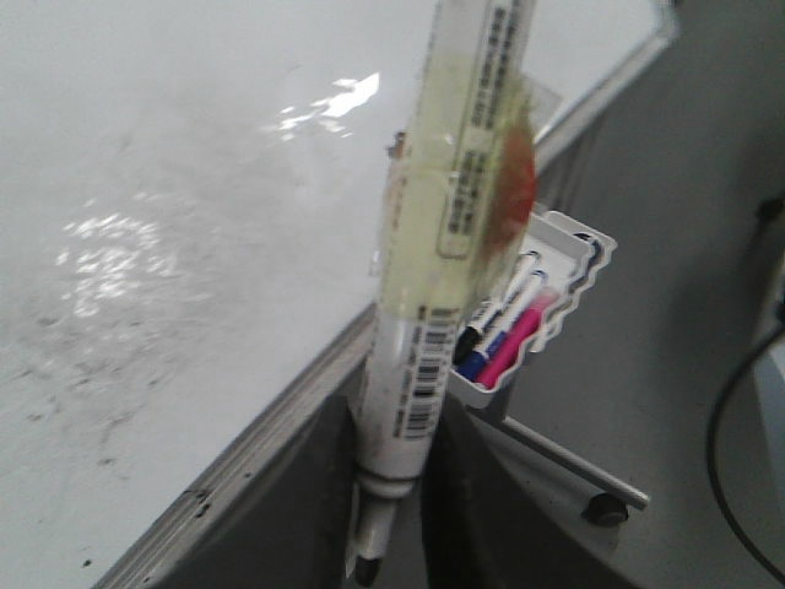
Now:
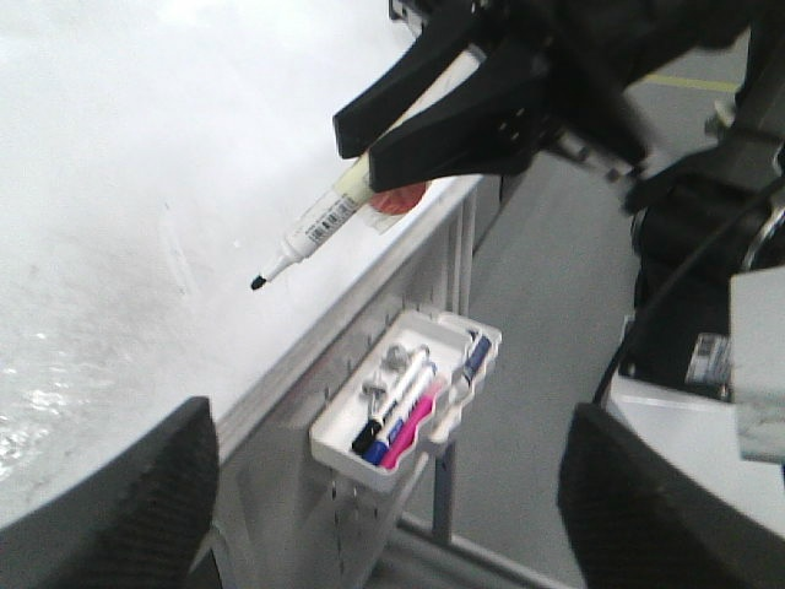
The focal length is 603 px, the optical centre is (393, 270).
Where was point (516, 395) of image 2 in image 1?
[586, 285]
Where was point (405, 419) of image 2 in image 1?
[507, 332]
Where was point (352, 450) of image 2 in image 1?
[446, 360]
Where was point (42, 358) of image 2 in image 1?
[130, 260]
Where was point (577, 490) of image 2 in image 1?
on the gripper
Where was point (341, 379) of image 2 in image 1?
hidden
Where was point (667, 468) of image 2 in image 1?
on the gripper
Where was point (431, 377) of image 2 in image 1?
[539, 288]
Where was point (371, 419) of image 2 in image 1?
[469, 327]
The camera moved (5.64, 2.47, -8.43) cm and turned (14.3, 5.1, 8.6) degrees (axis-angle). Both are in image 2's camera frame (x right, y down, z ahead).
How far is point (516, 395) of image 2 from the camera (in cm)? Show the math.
In image 1: (586, 285)
Lens distortion: small
With the camera's turn undone = (586, 285) rotated by (-14.3, -5.1, -8.6) degrees = (545, 411)
Shift in x = 545 − 516 = 29 px
Pixels from centre = 545 − 393 = 152 px
Depth = (focal length × move right − pixels from centre × move ahead) / shift = (603 × 5.64 − 152 × (-8.43)) / 29 = (3400.92 − (-1281.36)) / 29 = 4682.28 / 29 = 161.5 cm
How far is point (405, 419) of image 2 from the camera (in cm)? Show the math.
In image 1: (507, 332)
Lens distortion: small
With the camera's turn undone = (507, 332) rotated by (-14.3, -5.1, -8.6) degrees = (477, 474)
Shift in x = 477 − 405 = 72 px
Pixels from centre = 477 − 393 = 84 px
Depth = (focal length × move right − pixels from centre × move ahead) / shift = (603 × 5.64 − 84 × (-8.43)) / 72 = (3400.92 − (-708.12)) / 72 = 4109.04 / 72 = 57.1 cm
